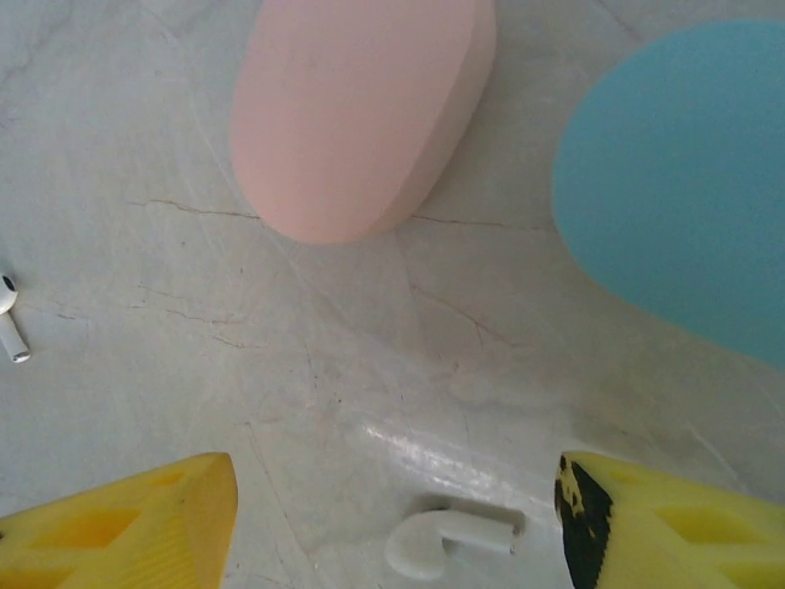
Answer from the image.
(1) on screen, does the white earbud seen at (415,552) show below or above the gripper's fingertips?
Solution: The white earbud seen at (415,552) appears below the gripper's fingertips in the shot.
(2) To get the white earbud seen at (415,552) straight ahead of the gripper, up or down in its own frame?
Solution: To aim directly at the white earbud seen at (415,552), the end effector must shift, in its own frame, down.
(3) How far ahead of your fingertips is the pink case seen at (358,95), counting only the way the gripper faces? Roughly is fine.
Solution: In the pointing direction, the distance still to close between the jaws and the pink case seen at (358,95) is 0.02 meters.
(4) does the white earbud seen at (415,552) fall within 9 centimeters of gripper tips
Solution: yes
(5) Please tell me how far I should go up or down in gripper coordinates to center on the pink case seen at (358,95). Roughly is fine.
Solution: The up/down offset of the pink case seen at (358,95) from the tool axis, in the tool frame, is 0.07 meters up.
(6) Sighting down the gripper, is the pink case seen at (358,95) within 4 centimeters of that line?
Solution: no
